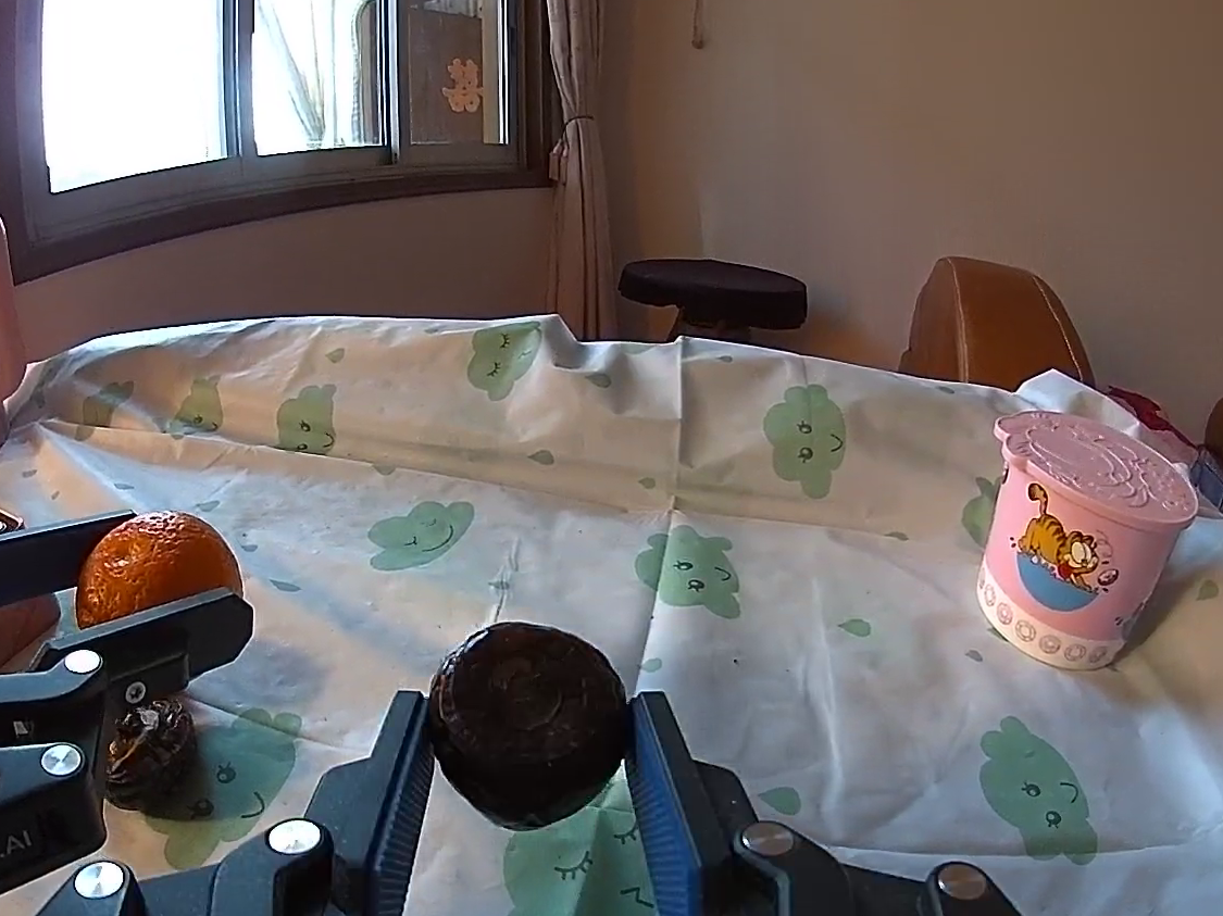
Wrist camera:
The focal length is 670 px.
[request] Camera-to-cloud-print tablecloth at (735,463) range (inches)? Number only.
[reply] 12.8
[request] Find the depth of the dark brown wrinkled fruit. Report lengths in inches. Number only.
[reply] 4.3
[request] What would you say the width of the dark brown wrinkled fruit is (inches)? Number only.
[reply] 1.4
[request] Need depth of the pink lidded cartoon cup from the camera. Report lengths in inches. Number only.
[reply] 7.4
